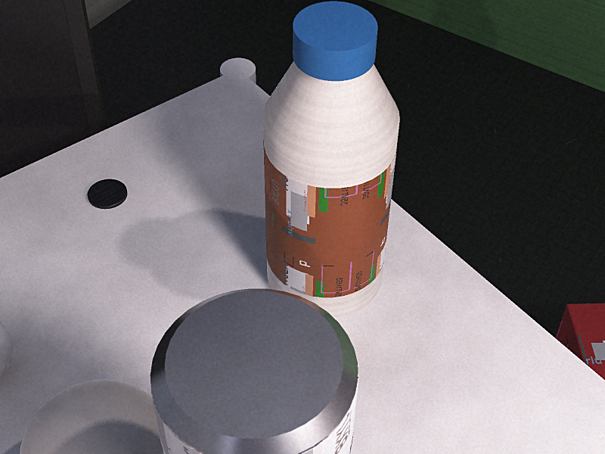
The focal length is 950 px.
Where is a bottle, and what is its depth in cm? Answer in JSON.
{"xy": [330, 162], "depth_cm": 34.7}
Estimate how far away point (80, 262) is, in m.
0.436
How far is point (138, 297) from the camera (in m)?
0.423
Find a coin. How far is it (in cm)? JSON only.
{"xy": [107, 194], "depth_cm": 46.4}
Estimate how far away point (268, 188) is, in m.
0.381
